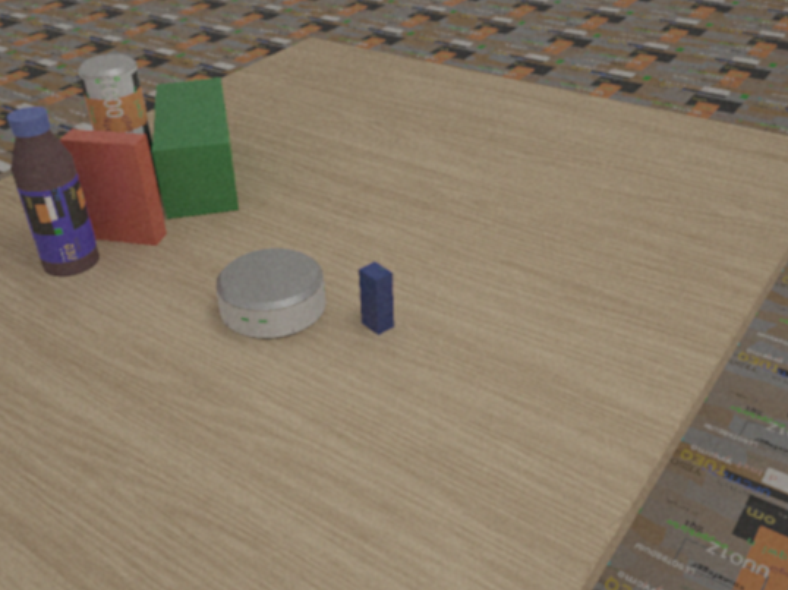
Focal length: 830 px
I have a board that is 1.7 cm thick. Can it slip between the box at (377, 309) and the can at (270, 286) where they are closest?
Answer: yes
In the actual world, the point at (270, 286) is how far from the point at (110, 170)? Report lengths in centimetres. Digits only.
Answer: 20.0
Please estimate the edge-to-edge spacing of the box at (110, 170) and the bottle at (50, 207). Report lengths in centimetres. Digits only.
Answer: 1.3
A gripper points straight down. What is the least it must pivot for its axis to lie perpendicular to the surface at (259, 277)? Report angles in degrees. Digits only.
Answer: 0
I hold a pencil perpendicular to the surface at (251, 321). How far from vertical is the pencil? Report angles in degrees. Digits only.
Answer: 90
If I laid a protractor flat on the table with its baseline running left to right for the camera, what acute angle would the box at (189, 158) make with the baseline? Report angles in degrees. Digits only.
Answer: 78
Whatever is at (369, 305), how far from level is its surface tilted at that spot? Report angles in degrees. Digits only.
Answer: 90
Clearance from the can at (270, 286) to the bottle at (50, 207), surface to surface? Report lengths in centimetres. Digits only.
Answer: 14.1
